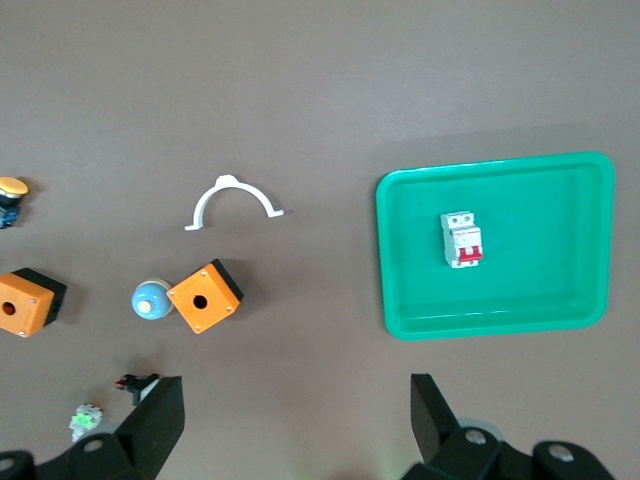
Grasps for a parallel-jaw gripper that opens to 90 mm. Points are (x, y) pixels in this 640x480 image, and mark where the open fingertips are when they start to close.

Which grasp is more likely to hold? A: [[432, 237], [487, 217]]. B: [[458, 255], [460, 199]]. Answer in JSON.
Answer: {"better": "A", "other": "finger_hits_object"}

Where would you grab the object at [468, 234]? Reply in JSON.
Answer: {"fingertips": [[440, 242], [482, 236]]}

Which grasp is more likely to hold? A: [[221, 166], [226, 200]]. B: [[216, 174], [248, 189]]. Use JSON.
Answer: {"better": "A", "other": "finger_hits_object"}

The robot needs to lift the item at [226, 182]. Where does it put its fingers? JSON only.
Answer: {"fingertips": [[224, 169], [229, 194]]}

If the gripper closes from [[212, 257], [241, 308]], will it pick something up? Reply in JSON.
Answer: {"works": true}

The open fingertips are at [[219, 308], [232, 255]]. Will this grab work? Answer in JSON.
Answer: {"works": false, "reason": "finger_hits_object"}

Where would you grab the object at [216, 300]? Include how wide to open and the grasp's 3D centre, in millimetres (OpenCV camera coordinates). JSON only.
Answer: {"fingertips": [[215, 257], [237, 310]], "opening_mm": 90, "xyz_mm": [-145, 65, 587]}

